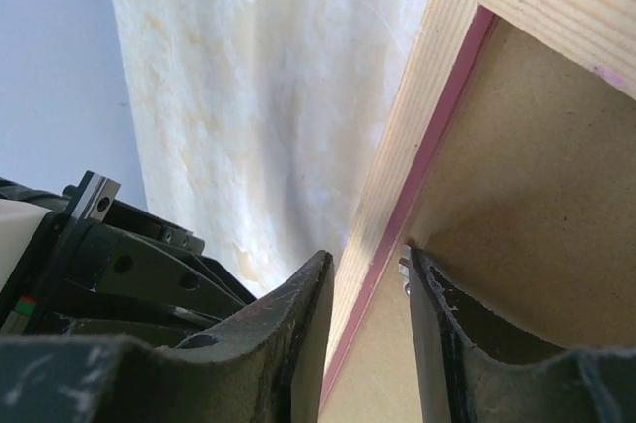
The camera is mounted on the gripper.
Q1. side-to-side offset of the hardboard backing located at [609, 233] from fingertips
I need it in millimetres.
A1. 57 right

